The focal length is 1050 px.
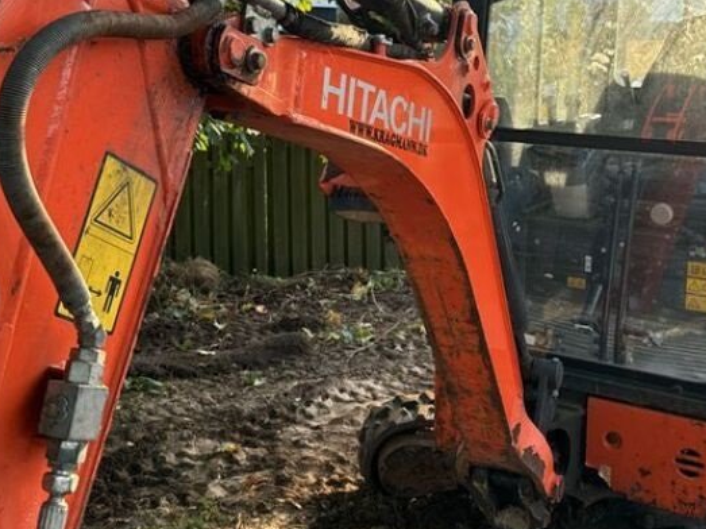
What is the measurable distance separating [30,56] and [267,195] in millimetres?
6663

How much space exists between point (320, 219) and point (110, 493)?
4064mm

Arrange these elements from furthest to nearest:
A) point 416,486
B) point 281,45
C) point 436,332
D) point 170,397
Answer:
1. point 170,397
2. point 416,486
3. point 436,332
4. point 281,45

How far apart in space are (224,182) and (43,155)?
6.45 m

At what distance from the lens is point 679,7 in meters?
2.96

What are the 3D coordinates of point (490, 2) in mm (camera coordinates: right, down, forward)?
(444, -848, 3312)

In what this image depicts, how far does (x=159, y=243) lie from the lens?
1.88 metres

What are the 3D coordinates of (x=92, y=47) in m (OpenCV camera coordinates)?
(-0.41, -0.34, 1.64)

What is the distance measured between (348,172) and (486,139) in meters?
0.50

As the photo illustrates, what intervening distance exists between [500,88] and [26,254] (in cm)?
206

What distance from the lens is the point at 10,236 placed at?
155cm

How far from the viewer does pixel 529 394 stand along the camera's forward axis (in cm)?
316

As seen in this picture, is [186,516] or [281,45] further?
[186,516]

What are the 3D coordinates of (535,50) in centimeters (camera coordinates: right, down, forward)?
(58, -68, 326)

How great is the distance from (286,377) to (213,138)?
1421mm

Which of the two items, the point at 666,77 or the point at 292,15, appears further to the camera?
the point at 666,77

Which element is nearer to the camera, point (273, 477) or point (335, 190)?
point (335, 190)

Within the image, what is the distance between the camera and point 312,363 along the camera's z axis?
6.25m

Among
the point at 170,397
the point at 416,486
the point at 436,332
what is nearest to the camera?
the point at 436,332

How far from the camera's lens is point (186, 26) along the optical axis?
169 centimetres

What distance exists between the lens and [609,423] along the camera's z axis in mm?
3158

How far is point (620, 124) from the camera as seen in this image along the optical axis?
3.07 m

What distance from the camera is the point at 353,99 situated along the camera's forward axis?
2190mm
